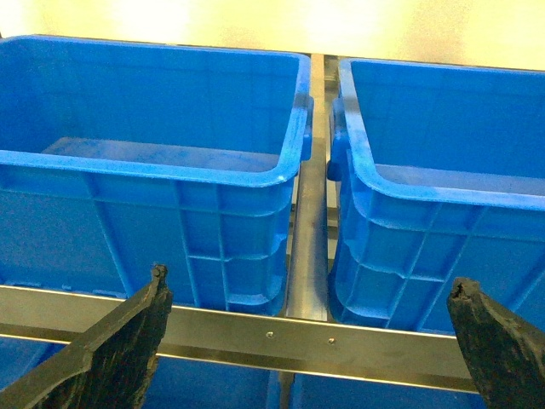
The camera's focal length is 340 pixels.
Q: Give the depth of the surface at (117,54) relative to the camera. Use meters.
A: about 0.474 meters
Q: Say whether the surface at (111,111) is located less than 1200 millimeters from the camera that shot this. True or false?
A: true
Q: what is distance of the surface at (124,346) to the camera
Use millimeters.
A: about 74 millimeters
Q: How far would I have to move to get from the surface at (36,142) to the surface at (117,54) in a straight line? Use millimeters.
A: about 190 millimeters
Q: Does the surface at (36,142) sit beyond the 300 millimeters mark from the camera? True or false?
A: true
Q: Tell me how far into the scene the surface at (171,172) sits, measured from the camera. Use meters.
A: about 0.217 meters
